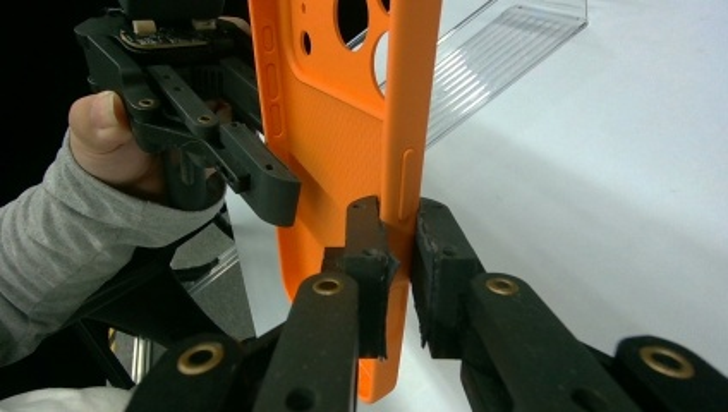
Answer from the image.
**Question:** What's the distance to the spot at pixel x=546, y=107 from the camera position?
**Answer:** Approximately 27.4 centimetres.

**Question:** Range to the spot at pixel x=670, y=121?
**Answer:** Approximately 22.1 centimetres.

**Question:** Say the depth of the spot at pixel x=581, y=146.
**Answer:** Approximately 24.1 centimetres.

**Question:** Checking: how far is the spot at pixel x=411, y=74 from my camera right now?
**Answer:** Approximately 6.6 centimetres.

